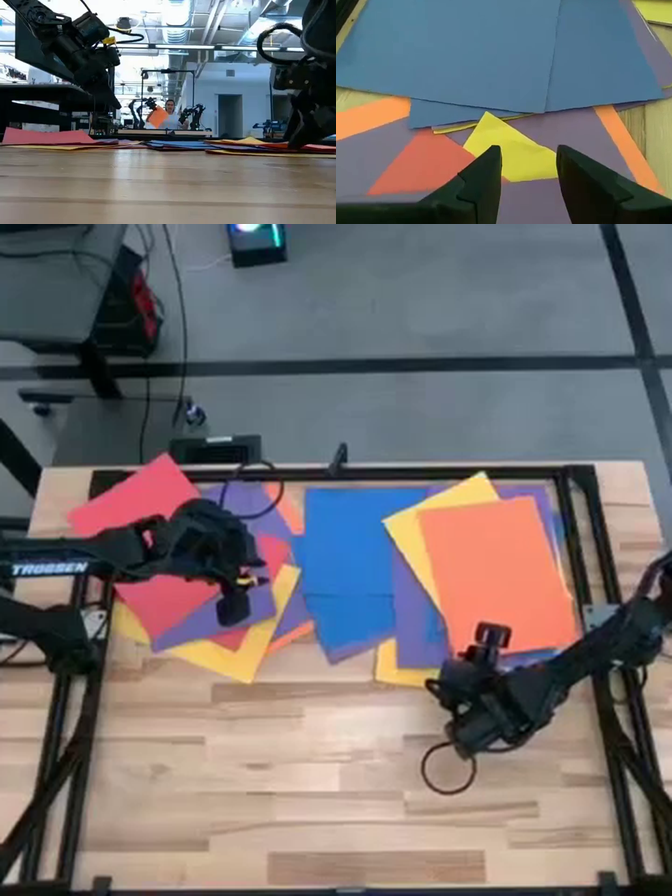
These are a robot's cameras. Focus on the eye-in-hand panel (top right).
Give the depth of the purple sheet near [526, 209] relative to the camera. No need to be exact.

182 millimeters

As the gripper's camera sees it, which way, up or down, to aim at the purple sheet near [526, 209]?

Down

